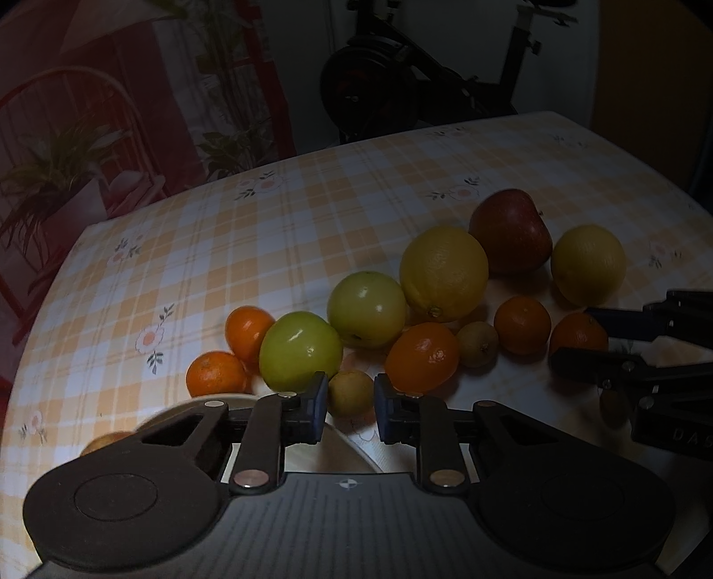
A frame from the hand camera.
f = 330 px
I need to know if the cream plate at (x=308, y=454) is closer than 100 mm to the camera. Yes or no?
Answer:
no
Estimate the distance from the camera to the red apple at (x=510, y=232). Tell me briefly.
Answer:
It's about 194 mm away.
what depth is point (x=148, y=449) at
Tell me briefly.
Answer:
63 mm.
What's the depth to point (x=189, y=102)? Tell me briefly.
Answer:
Roughly 599 mm from the viewpoint.
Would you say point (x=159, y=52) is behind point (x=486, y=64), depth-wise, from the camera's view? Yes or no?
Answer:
no
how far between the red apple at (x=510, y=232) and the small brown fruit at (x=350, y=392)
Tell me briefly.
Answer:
Close to 141 mm.
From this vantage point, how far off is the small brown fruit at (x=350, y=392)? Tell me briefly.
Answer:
167 mm or so.
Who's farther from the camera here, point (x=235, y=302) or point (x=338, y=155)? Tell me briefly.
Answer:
point (x=338, y=155)
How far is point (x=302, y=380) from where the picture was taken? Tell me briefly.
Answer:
Looks like 170 mm.
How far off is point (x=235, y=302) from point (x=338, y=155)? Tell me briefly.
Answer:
It's about 255 mm.
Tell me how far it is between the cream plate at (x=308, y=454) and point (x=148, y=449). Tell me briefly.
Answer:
Somewhere around 106 mm.
